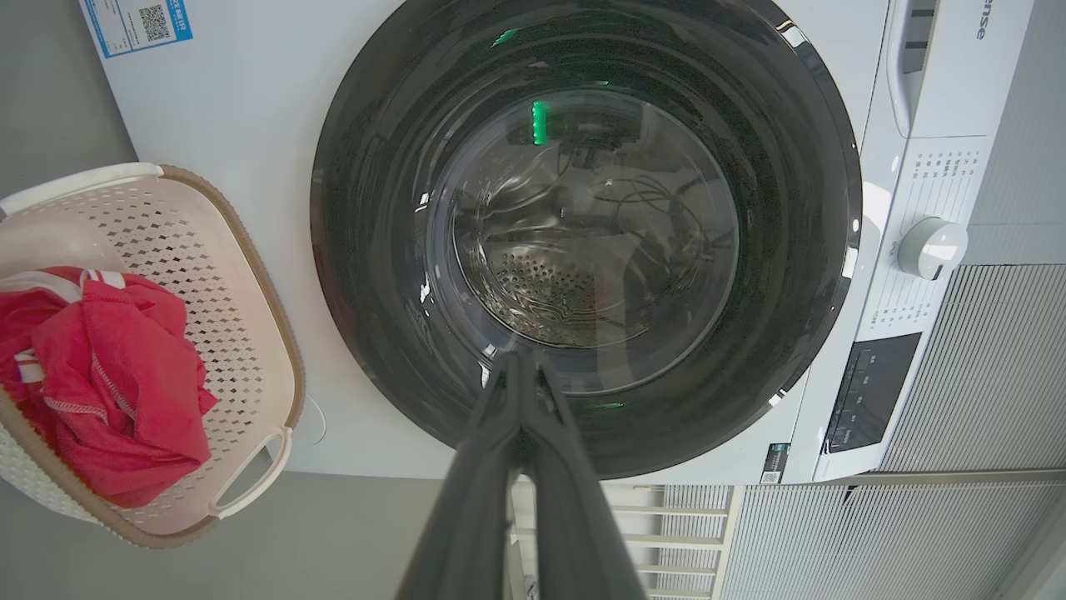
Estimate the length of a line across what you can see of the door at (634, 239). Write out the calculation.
True size ~ 42.2 cm
Edges: (312, 239), (857, 239)
Apparent size = 857 - 312 = 545 px
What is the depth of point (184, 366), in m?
0.300
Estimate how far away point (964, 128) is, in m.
0.285
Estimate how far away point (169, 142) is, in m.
0.351
